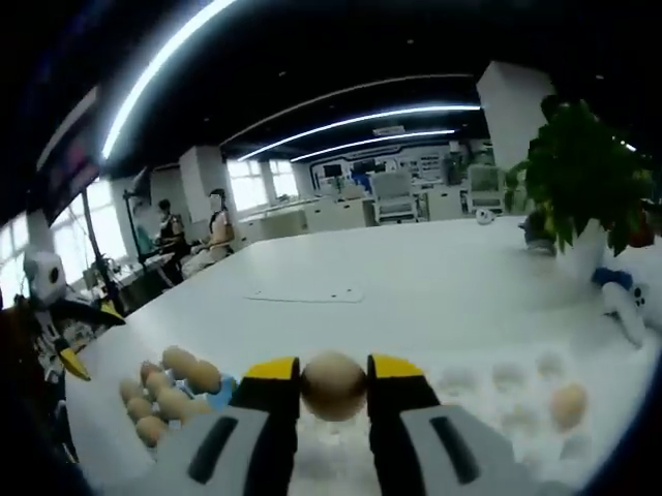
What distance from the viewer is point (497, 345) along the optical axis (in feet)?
0.64

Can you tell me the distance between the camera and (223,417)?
0.05m

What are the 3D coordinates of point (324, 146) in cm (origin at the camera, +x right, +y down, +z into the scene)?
(-26.3, -302.0, 545.4)

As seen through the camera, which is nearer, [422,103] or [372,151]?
[422,103]

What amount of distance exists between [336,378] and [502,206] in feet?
8.73

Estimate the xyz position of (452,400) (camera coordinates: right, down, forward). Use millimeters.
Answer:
(97, 119, 129)

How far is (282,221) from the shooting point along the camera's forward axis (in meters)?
3.39

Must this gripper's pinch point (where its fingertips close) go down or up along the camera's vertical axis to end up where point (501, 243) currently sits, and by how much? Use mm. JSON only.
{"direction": "up", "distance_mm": 89}

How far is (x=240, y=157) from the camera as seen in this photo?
5.05 meters

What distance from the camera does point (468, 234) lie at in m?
0.60

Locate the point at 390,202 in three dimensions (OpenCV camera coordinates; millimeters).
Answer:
(636, -603, 2334)

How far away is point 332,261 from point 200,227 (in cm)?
431.1

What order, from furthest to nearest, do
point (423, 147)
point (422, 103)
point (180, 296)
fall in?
point (423, 147) → point (422, 103) → point (180, 296)

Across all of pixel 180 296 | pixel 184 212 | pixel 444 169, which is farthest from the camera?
pixel 184 212

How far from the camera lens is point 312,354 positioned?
0.886ft

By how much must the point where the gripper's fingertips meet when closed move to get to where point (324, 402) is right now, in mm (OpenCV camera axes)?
(-16, 16, -40)

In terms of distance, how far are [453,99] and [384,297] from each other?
5.09m

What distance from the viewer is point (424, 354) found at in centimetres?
22.5

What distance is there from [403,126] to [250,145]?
4.14 metres

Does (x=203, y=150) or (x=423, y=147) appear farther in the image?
(x=423, y=147)

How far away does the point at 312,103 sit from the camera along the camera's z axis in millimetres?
3344

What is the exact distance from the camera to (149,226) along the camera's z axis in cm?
317.9

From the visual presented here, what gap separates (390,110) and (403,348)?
4.84m

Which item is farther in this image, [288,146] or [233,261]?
[288,146]

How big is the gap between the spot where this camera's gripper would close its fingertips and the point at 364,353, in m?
0.15

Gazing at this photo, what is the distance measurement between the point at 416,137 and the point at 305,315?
20.734 feet

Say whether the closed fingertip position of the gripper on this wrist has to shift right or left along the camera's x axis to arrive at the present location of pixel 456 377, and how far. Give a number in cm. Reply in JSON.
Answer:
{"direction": "right", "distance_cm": 9.9}
